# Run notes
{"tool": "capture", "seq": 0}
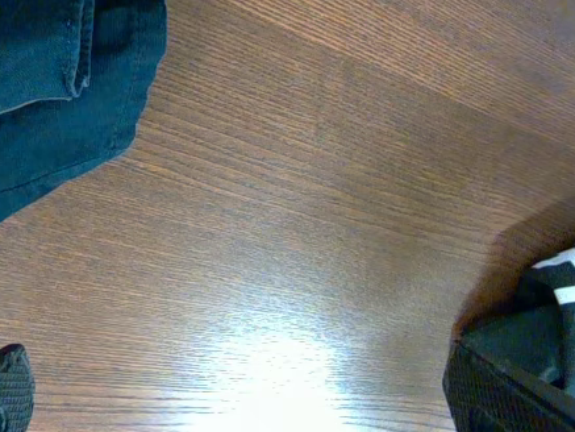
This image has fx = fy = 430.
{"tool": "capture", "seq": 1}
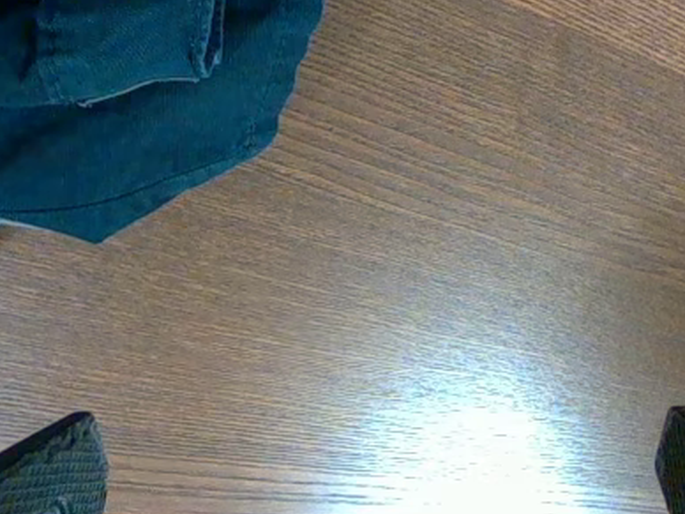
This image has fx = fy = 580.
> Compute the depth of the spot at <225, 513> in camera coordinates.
around 0.293 metres
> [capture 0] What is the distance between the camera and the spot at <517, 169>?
around 0.349 metres
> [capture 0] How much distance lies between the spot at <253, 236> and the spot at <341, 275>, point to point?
around 0.076 metres
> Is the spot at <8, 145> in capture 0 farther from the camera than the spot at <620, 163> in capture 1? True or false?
false
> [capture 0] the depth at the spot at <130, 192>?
around 0.239 metres
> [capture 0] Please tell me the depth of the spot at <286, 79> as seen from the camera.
around 0.258 metres
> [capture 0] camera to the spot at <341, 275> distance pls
around 0.311 metres
